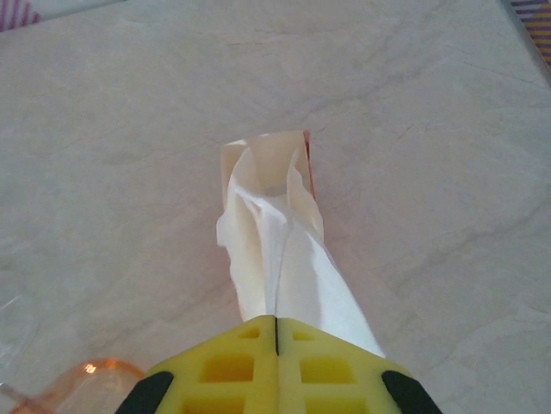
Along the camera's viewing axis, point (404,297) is 277 millimeters out.
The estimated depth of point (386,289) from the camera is 279 millimeters.
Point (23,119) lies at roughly 329 millimeters from the camera.
